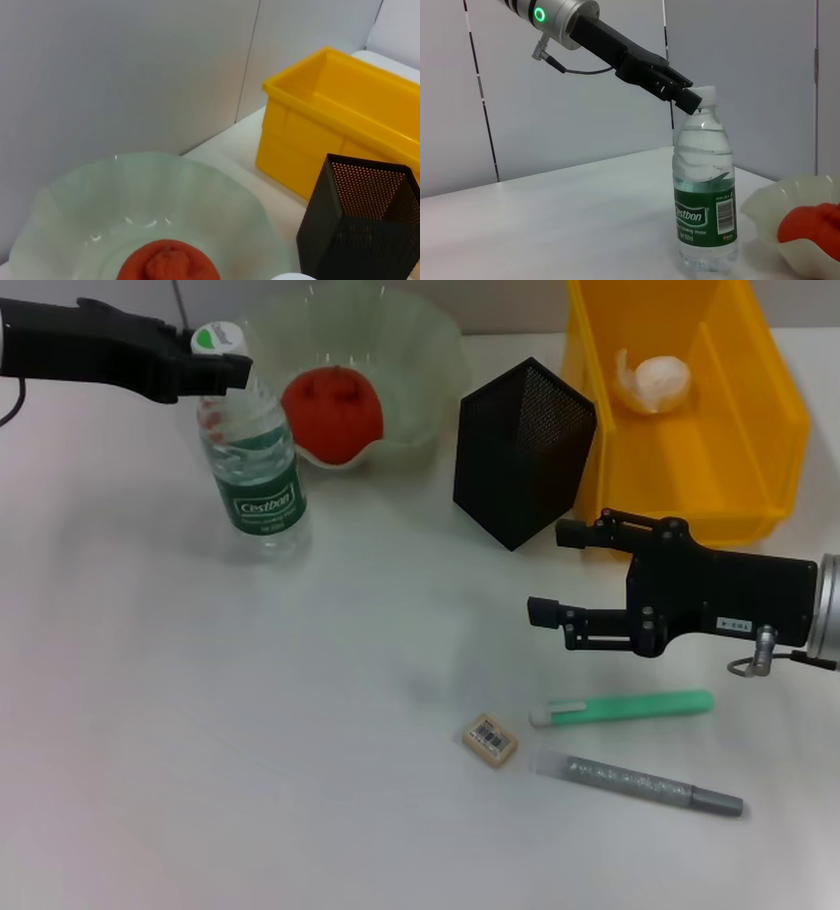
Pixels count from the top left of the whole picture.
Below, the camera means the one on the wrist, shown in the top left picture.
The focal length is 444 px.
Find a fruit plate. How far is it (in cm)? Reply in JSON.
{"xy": [84, 207], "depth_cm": 41.1}
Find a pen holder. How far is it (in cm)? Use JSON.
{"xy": [361, 221], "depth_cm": 33.2}
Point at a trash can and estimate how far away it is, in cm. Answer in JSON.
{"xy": [317, 119], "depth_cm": 43.2}
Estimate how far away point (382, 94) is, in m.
0.513
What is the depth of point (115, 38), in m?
0.377
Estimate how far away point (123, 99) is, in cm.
42.0
